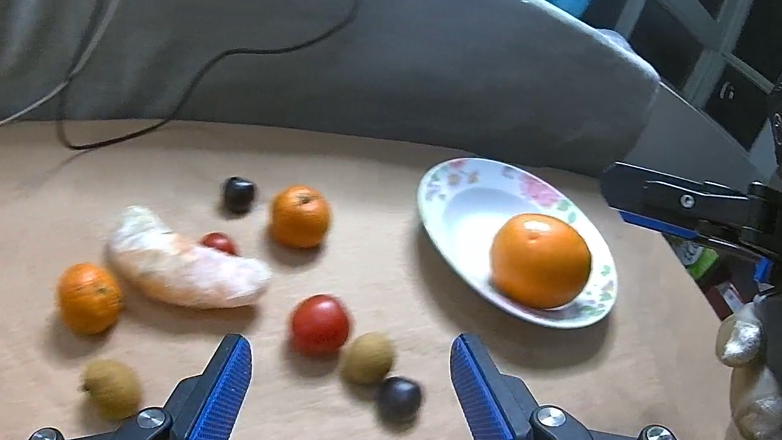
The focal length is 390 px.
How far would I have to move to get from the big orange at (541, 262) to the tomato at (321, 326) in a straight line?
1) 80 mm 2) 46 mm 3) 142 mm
3
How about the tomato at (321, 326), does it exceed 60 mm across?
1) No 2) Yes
1
